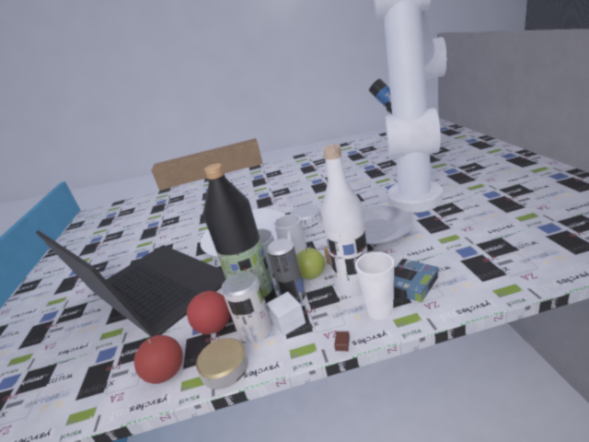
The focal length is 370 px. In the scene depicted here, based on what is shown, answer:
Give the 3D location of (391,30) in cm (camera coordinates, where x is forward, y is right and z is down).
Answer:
(84.9, 22.5, -44.1)

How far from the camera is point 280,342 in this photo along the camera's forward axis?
669 mm

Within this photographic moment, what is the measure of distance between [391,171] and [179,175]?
1.788 metres

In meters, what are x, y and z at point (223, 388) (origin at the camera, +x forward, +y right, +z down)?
(0.600, -0.117, 0.274)

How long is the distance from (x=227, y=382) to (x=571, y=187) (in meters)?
0.937

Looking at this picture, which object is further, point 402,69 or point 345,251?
point 402,69

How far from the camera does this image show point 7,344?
82.7cm

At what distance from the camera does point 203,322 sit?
0.681 meters

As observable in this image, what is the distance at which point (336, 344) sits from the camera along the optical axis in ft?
2.025

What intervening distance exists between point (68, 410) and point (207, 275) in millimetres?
366

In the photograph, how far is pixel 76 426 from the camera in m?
0.599

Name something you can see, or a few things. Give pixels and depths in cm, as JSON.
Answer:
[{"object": "cube", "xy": [285, 313], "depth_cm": 66.4}, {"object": "bottle", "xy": [235, 231], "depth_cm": 64.6}, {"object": "mug", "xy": [291, 231], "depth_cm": 87.8}, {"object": "can", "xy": [222, 363], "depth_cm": 60.8}]

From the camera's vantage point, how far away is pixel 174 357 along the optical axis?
2.040 ft

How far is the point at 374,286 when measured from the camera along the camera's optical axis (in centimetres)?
62.2

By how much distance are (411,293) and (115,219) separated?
43.94 inches

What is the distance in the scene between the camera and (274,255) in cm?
68.7

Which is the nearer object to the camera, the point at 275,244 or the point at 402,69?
the point at 275,244
